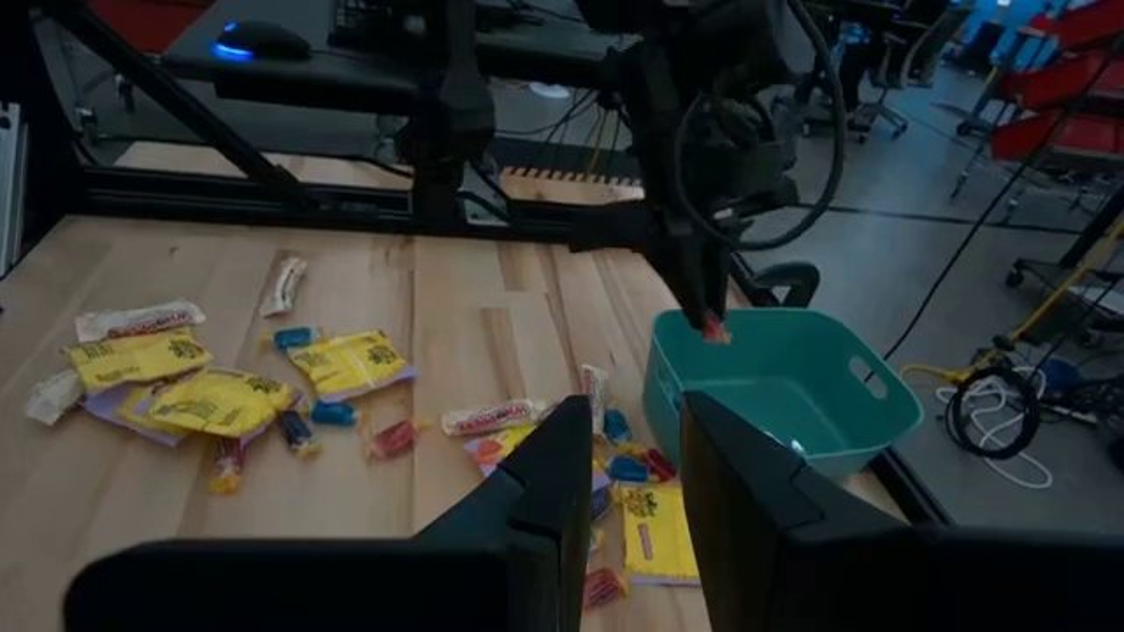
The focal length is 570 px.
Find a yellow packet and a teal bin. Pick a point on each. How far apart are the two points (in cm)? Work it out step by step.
Yellow packet: at (137, 359), depth ≈ 41.1 cm
Teal bin: at (791, 369), depth ≈ 55.8 cm
Offset in the image plane ≈ 53.1 cm
Depth offset = 55.8 - 41.1 = 14.7 cm
Straight-line distance = sqrt(offset in the image plane^2 + depth offset^2) = sqrt(53.1^2 + 14.7^2) = 55.1 cm
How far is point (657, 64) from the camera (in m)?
0.398
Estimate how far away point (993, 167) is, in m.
4.173
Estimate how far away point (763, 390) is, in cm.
54.6
